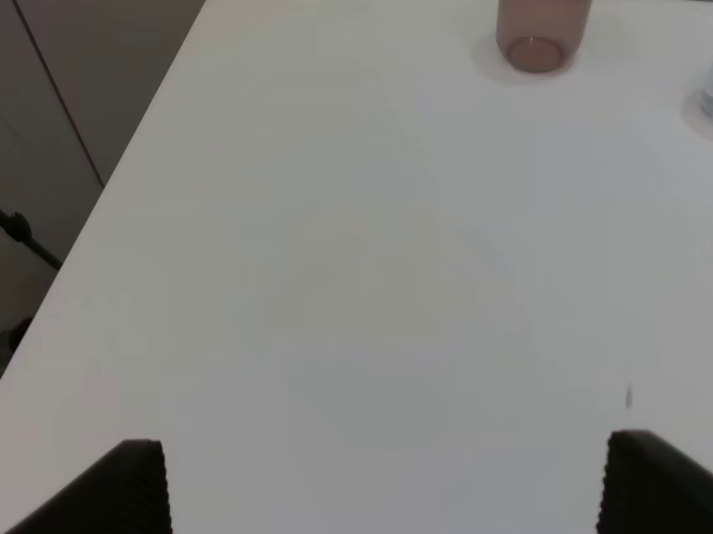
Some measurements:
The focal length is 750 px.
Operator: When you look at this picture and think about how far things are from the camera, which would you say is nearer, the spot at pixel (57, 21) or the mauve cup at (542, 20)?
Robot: It looks like the mauve cup at (542, 20) is nearer.
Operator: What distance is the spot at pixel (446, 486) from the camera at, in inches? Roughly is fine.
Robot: The depth is 14 in.
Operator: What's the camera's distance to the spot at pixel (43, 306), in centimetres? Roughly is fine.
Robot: About 43 cm.
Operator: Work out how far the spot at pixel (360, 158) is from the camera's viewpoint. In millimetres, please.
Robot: That's 504 mm.
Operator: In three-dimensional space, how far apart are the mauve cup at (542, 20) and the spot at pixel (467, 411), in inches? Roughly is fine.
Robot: It's about 12 in.
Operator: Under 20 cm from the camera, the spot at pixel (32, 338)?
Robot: no
